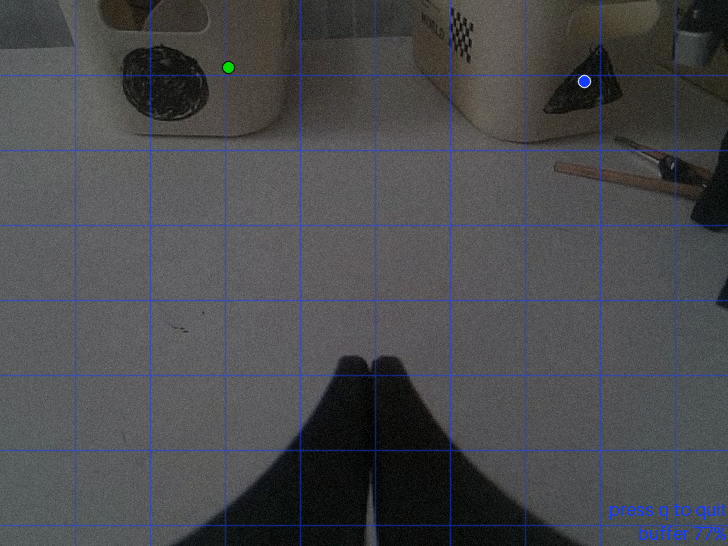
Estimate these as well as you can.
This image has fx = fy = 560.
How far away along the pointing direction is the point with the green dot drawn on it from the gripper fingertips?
roughly 357 millimetres
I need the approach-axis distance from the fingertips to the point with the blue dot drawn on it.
roughly 367 millimetres
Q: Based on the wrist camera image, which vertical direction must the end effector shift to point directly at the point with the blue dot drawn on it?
up
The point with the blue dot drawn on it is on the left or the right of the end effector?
right
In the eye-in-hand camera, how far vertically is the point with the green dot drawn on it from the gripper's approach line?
up: 50 millimetres
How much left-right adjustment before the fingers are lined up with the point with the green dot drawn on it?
left: 105 millimetres
